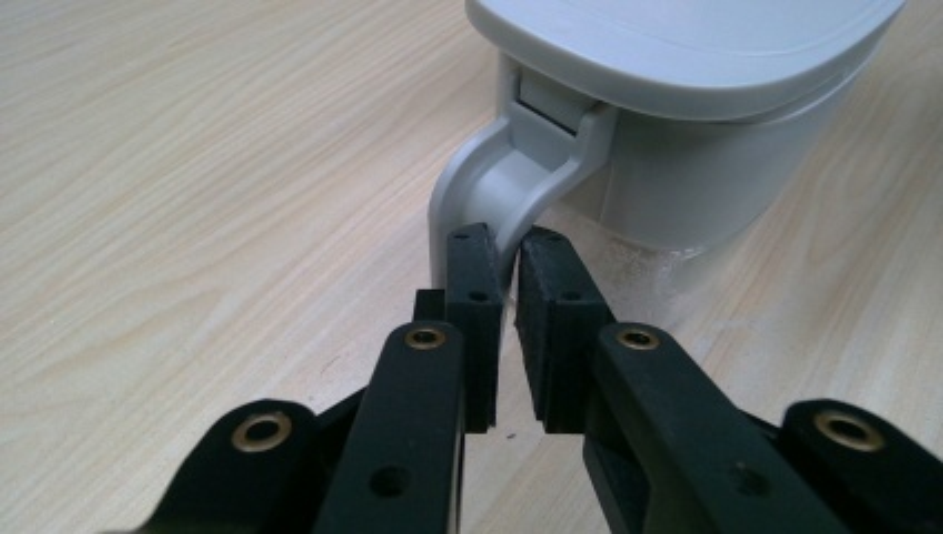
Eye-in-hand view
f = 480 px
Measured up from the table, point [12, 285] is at 0.000 m.
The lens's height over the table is 0.159 m.
